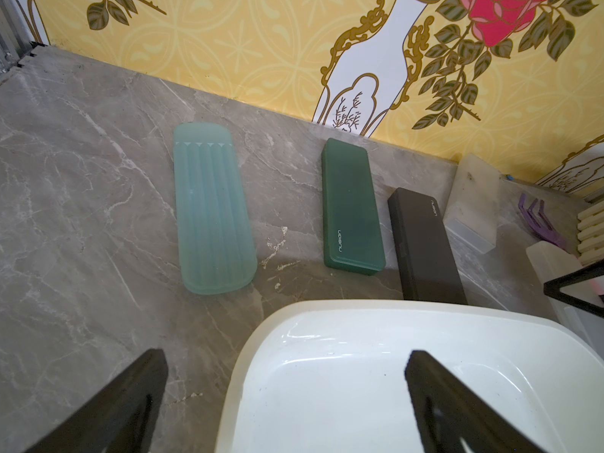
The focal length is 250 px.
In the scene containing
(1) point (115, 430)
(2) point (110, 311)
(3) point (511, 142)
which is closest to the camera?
(1) point (115, 430)

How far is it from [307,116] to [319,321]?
1.231 ft

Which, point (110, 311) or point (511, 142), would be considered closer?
point (110, 311)

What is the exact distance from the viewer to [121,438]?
7.5 centimetres

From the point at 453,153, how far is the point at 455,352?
16.00 inches

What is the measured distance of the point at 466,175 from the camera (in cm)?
47.0

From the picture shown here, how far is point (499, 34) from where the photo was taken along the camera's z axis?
1.263ft

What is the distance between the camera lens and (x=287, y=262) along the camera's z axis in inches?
11.52

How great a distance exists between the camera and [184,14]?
1.098 feet

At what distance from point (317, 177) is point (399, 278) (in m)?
0.171

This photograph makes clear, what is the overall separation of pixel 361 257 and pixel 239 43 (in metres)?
0.339

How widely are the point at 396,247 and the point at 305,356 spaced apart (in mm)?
189

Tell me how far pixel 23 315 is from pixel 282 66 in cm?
41.7

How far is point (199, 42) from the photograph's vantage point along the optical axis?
36.3cm

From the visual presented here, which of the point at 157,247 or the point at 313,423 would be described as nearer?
the point at 313,423

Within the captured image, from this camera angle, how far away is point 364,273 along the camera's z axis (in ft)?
1.039

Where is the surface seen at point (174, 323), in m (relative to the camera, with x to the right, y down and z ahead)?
(-0.115, 0.081, 0.222)

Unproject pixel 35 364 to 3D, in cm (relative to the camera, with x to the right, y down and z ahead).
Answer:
(-19.9, 9.6, 17.7)

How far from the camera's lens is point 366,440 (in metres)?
0.229

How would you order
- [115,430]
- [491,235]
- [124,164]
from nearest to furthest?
[115,430], [124,164], [491,235]

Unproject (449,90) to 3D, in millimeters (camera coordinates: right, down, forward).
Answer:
(247, -216, 446)

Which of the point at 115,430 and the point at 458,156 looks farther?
the point at 458,156

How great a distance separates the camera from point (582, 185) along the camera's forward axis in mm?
634
